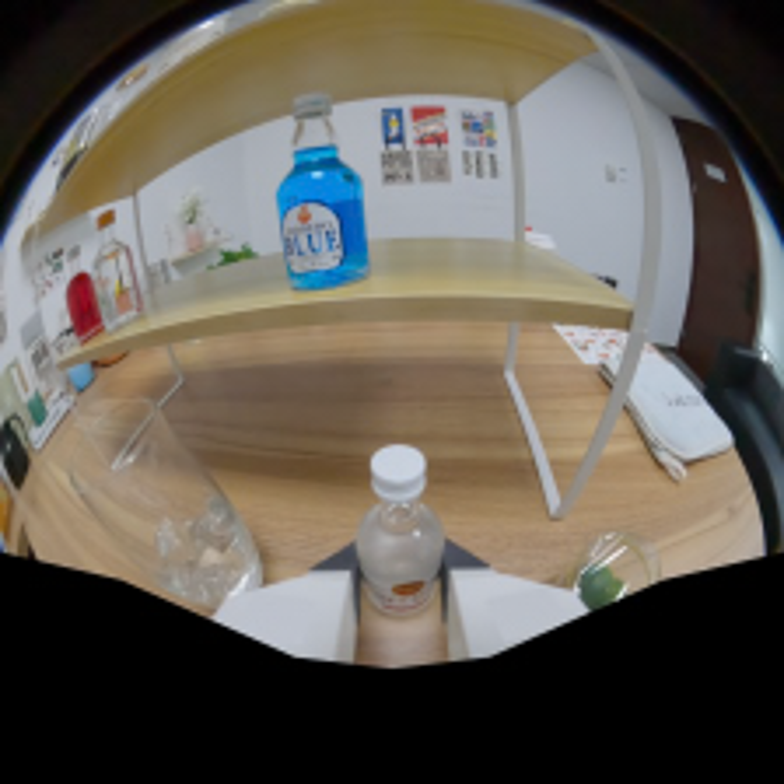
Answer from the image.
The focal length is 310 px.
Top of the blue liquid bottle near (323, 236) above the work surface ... 23.0cm.
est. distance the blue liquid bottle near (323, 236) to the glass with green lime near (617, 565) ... 21.4cm.
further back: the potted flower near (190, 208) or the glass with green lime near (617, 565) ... The potted flower.
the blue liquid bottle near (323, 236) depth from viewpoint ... 11.1cm.
